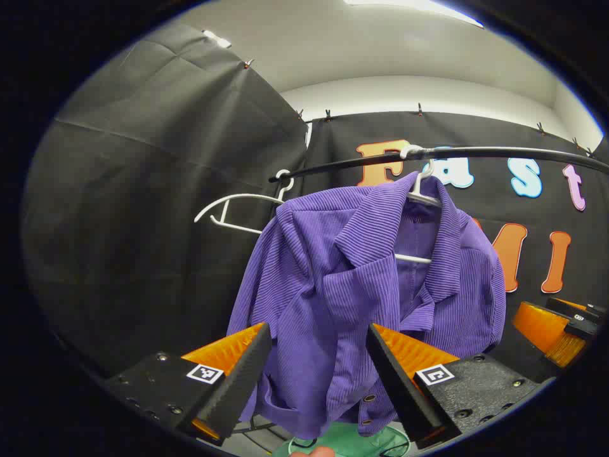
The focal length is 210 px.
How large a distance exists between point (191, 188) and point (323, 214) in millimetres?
479

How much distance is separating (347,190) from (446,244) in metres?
0.16

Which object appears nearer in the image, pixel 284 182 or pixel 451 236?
pixel 451 236

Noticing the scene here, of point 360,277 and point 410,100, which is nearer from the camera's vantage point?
point 360,277

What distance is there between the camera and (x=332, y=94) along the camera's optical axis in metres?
1.83

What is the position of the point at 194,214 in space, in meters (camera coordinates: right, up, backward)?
(-0.337, 0.050, -0.554)

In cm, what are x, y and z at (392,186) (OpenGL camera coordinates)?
(11.5, 6.3, -24.6)

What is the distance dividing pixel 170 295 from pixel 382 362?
572 millimetres

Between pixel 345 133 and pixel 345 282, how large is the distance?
3.612 ft

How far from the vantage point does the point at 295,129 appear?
1.10 metres

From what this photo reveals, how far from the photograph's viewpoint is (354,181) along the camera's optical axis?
0.96 metres

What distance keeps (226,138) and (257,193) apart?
293 millimetres

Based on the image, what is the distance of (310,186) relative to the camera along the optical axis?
3.613ft

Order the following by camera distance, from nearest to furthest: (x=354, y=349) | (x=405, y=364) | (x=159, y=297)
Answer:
(x=405, y=364) → (x=354, y=349) → (x=159, y=297)

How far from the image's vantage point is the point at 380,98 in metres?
1.54

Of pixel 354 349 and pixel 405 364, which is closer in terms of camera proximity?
pixel 405 364

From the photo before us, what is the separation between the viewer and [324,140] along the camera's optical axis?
115.3cm

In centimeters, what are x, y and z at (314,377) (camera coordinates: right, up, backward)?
(0.9, -24.1, -21.6)

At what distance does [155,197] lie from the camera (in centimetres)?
42.7

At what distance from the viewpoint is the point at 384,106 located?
151.3cm

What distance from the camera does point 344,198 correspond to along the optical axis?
0.26 meters

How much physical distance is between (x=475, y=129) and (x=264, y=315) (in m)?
1.15

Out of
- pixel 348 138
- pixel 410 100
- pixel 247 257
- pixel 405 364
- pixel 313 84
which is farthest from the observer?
pixel 313 84
